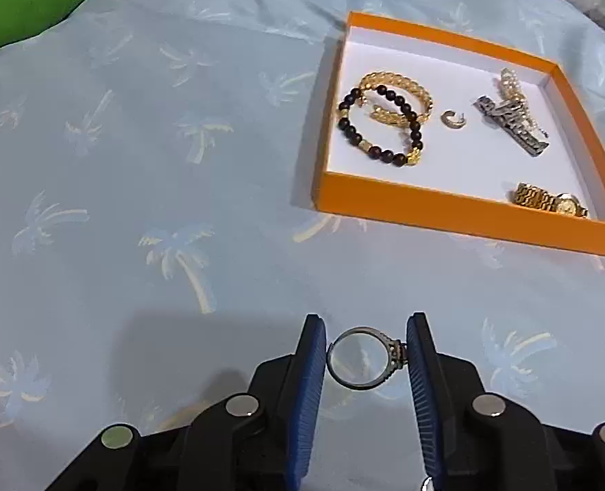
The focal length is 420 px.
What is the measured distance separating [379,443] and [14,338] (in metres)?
0.177

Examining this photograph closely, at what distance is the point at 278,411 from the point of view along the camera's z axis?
82mm

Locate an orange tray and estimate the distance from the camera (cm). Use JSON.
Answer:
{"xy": [469, 220], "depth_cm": 22.0}

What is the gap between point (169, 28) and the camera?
32.1 centimetres

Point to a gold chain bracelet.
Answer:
(413, 87)

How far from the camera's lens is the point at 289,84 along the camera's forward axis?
0.985ft

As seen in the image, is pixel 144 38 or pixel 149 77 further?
pixel 144 38

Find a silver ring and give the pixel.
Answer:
[364,358]

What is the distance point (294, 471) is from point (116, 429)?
0.122 ft

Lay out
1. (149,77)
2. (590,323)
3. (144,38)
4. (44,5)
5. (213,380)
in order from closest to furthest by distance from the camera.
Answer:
(213,380) → (590,323) → (149,77) → (144,38) → (44,5)

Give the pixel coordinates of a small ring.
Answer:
[454, 118]

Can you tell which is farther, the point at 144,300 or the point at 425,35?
the point at 425,35

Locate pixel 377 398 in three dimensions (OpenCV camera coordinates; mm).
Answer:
(31, 67, 173)

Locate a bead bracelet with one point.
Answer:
(384, 131)

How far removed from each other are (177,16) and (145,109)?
0.441 ft

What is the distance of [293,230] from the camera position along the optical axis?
22.2cm

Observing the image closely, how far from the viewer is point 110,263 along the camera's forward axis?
7.86 inches

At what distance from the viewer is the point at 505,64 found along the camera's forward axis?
0.331 metres

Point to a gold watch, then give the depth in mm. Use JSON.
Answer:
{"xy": [553, 200], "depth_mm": 240}

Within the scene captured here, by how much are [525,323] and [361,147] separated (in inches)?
5.82

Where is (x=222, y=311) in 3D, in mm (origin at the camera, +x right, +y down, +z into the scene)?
(-37, 30, 192)

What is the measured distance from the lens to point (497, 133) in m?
0.292

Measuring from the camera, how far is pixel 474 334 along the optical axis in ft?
0.636
